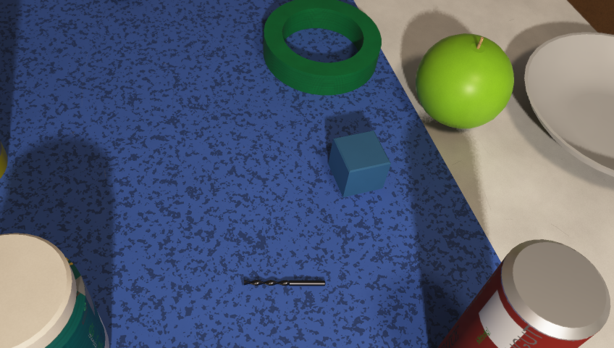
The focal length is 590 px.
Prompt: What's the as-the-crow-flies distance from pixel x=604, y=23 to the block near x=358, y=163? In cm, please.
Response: ~121.6 cm

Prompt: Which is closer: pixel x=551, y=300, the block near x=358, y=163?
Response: pixel x=551, y=300

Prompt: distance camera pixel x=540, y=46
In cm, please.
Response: ~54.7 cm

